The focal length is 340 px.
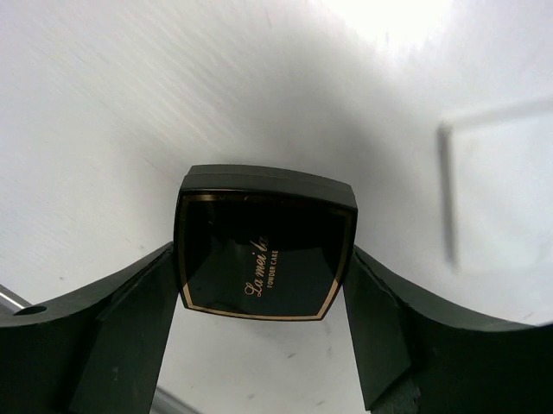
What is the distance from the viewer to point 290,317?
0.476 ft

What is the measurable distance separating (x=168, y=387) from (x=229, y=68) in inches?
9.32

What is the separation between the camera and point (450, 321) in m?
0.066

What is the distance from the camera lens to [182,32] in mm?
143

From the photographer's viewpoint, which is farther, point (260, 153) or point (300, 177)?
point (260, 153)

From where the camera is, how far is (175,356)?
0.241 m

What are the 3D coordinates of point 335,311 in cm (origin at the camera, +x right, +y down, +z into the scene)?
(3.5, 6.0, 20.3)

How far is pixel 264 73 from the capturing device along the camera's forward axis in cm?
14.7

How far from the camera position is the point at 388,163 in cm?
15.8

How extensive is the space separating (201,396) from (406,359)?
23.0 cm

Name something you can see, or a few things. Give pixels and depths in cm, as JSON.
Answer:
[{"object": "black gold-rimmed compact", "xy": [266, 241], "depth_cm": 12.2}]

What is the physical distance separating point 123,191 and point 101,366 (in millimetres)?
122

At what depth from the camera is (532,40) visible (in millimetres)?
128

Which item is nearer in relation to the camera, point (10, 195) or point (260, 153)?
point (260, 153)

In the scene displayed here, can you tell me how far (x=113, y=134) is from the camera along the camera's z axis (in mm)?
169

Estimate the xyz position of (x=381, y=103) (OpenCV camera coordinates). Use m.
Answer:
(0.045, -0.047, 0.146)

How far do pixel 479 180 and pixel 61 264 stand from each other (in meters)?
0.244
